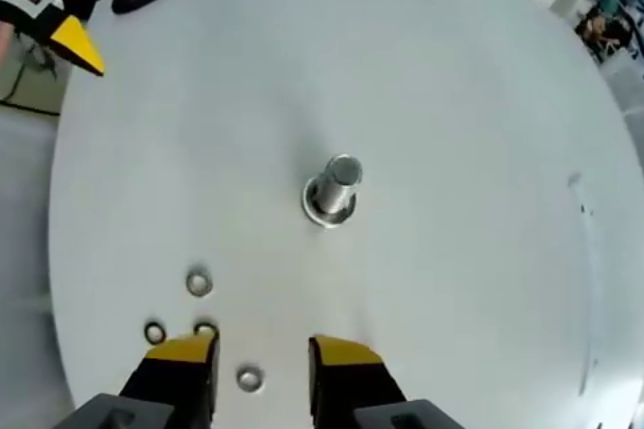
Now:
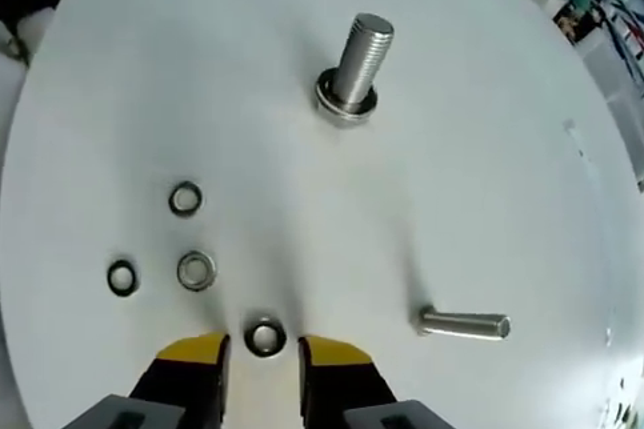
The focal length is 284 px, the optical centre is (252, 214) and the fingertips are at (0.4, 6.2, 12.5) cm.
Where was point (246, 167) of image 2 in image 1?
[243, 262]
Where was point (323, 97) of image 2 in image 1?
[309, 209]
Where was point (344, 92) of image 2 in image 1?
[325, 207]
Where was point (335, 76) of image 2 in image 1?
[317, 195]
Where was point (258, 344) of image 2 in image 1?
[246, 382]
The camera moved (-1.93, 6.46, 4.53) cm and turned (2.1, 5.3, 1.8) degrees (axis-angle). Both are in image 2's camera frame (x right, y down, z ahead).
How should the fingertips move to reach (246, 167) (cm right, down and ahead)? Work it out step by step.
Same point in image 1: (243, 262)
Lens distortion: small
Without the rotation = (243, 262) rotated by (-2.1, -5.3, -1.8) degrees = (218, 274)
Shift in y = 274 − 167 = 107 px
Pixels from centre = 274 − 214 = 60 px
Depth = (focal length × move down − pixels from centre × move ahead) / shift = (284 × 6.46 − 60 × 4.53) / 107 = (1834.64 − 271.8) / 107 = 1562.84 / 107 = 14.6 cm
Right of the camera = (x − centre x) × depth / focal length = (246 − 252) × 14.6 / 284 = -0.3 cm
Down from the camera = (y − centre y) × depth / focal length = (167 − 214) × 14.6 / 284 = -2.4 cm
Offset = (right, down, depth) − fingertips = (-0.3, -2.4, 14.6) − (0.4, 6.2, 12.5) = (-0.7, -8.6, 2.1) cm
If I closed now, would that point be between the fingertips? no
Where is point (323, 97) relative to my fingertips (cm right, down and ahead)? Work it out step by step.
Same point in image 1: (309, 209)
Lens distortion: too large to triangulate
Depth ≈ 14.0 cm
Right of the camera ≈ 3.8 cm
Down from the camera ≈ -6.3 cm
Offset = (right, down, depth) − fingertips = (3.8, -6.3, 14.0) − (0.4, 6.2, 12.5) = (3.4, -12.5, 1.5) cm
If I closed now, would that point be between the fingertips? no
